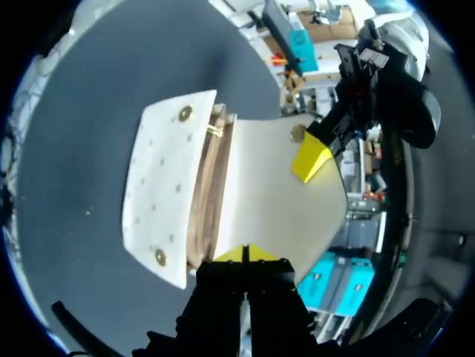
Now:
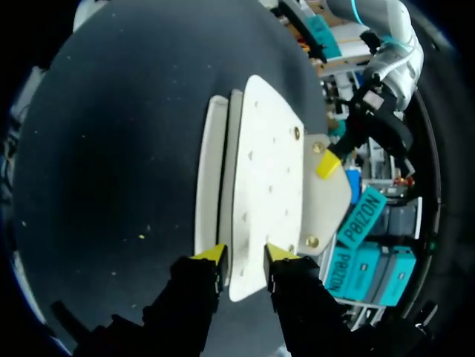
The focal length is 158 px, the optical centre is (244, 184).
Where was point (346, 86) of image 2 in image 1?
[325, 100]
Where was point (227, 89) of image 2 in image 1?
hidden
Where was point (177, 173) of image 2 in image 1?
[111, 176]
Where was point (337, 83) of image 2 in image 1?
[316, 97]
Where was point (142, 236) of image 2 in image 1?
[88, 212]
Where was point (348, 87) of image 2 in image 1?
[327, 101]
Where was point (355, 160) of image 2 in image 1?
hidden
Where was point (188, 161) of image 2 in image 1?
[118, 169]
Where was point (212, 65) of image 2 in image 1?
[145, 96]
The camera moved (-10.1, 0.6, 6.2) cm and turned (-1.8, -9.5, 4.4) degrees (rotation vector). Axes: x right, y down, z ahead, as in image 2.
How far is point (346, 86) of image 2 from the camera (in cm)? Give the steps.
Match in image 1: (325, 100)
Lens distortion: too large to triangulate
Estimated depth ≈ 221.4 cm
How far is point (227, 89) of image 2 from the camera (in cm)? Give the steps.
Match in image 1: hidden, so can't triangulate
Estimated depth ≈ 17.1 cm
